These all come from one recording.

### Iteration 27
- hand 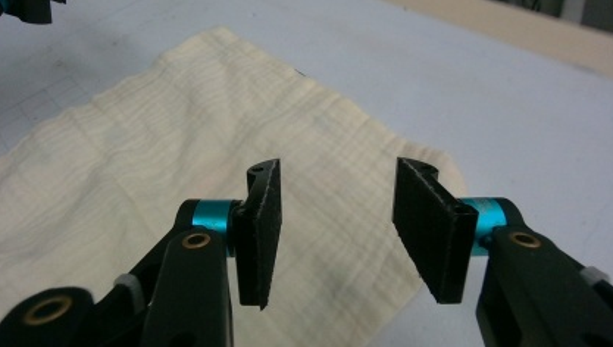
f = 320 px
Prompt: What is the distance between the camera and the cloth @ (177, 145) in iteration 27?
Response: roughly 9.2 in

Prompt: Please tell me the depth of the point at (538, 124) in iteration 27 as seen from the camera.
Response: roughly 8.3 in


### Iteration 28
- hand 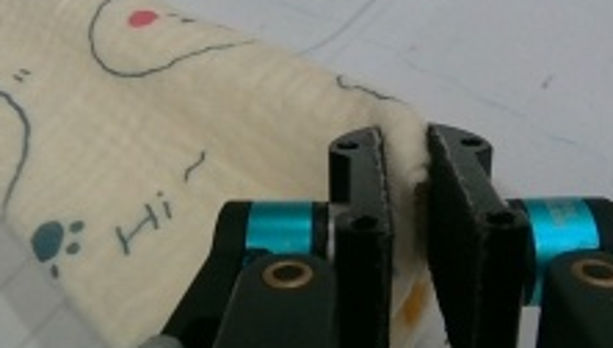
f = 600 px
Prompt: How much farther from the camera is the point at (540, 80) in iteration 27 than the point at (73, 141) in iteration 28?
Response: 3.0 in

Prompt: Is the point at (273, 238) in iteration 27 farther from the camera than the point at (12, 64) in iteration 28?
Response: no

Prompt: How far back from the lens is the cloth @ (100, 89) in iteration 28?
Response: roughly 6.3 in

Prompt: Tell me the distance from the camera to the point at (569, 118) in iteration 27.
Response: roughly 8.3 in

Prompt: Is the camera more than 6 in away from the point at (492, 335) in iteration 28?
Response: no

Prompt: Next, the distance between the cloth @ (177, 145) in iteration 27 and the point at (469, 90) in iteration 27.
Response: roughly 8.6 in

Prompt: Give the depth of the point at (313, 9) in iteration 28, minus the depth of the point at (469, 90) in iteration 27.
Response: -1.9 in

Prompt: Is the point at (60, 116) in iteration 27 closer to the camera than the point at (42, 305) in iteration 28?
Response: no

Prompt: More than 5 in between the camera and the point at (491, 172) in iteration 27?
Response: yes

